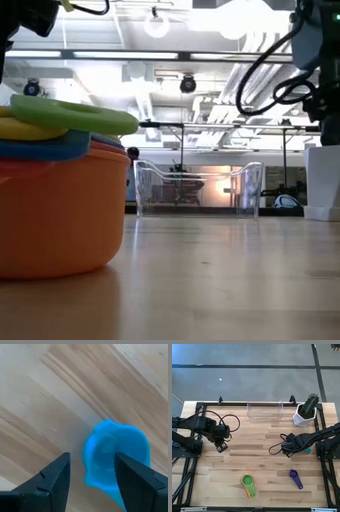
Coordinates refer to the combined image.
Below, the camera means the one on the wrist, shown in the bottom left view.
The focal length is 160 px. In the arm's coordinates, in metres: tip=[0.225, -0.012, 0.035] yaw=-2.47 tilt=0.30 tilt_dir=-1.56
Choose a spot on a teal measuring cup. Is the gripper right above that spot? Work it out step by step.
Teal measuring cup: at (102, 451)
Where the gripper would land: (80, 443)
Error right in the image: about 0.020 m
Error up in the image: about -0.007 m
Image right, in the arm's axes = (cos(yaw), sin(yaw)) = (cos(-2.47), sin(-2.47)) = (-0.783, -0.622)
Image up, in the arm's axes = (-sin(yaw), cos(yaw)) = (0.622, -0.783)
Move = error right * image right + error up * image up = 0.020 * (-0.783, -0.622) + (-0.007) * (0.622, -0.783) = (-0.020, -0.007) m
New position = tip + move = (0.225, -0.012) + (-0.020, -0.007) = (0.205, -0.019) m
Length of the move = sqrt((-0.020)^2 + (-0.007)^2) = 0.021 m
Lined up (within 0.02 m)? 0.021 >= 0.02, so no
